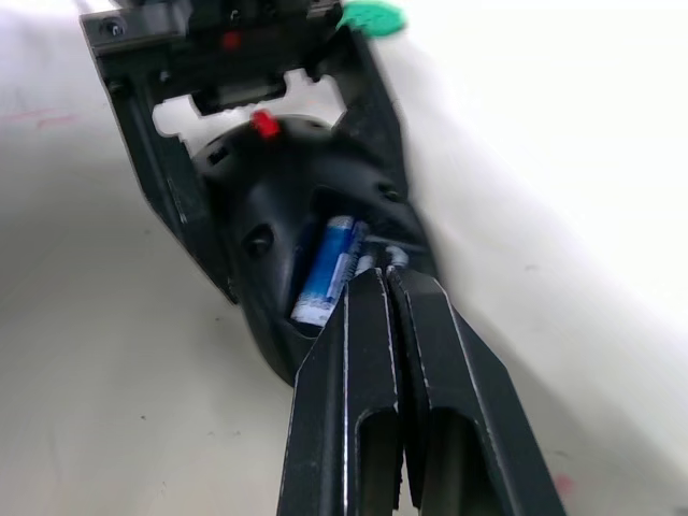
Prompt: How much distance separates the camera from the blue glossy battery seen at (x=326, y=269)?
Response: 11.5 centimeters

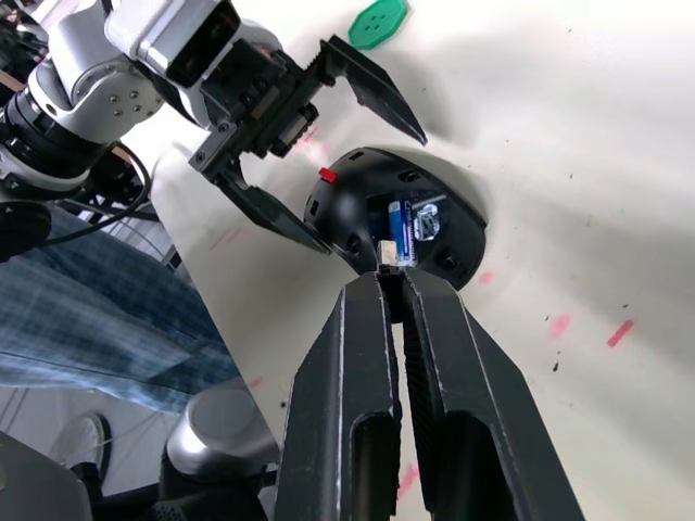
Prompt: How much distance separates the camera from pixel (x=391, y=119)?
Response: 22.2 centimeters

